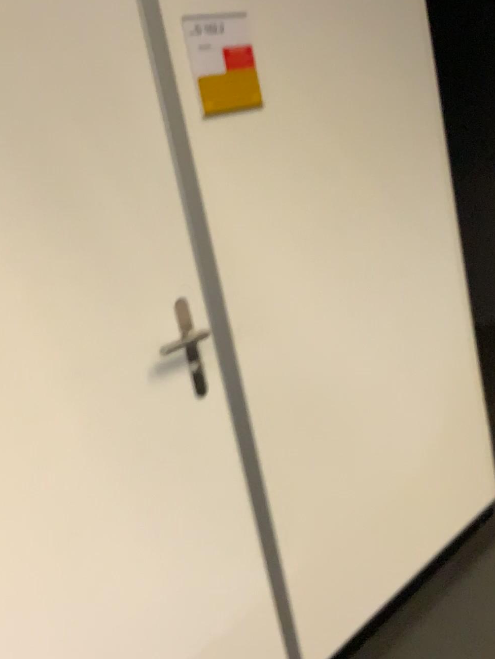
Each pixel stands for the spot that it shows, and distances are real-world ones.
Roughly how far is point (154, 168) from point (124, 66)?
22 centimetres

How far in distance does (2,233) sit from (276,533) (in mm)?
1012

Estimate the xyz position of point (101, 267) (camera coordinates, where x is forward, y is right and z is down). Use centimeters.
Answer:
(166, -30, -12)

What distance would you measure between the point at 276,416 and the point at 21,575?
0.75 meters

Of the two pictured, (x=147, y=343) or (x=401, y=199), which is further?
(x=401, y=199)

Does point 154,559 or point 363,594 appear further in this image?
point 363,594

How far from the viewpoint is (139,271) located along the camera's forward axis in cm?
173

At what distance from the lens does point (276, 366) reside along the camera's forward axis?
6.69 feet

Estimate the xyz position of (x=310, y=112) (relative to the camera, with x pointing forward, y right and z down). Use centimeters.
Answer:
(213, 16, -57)

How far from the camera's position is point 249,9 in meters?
1.97

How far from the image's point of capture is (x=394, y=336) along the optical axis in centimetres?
242

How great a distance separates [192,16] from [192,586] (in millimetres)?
1273

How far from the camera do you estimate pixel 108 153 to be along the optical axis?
1.67 m

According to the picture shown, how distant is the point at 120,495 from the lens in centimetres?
170

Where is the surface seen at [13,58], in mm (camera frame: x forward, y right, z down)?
(1512, -429, -498)

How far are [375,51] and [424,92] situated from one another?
0.89 feet

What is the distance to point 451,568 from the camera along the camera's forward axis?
8.54 ft

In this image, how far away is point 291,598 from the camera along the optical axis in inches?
81.7

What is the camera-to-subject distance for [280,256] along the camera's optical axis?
2.05 m

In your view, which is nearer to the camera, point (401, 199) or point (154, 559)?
point (154, 559)

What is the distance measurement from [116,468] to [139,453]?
65 millimetres
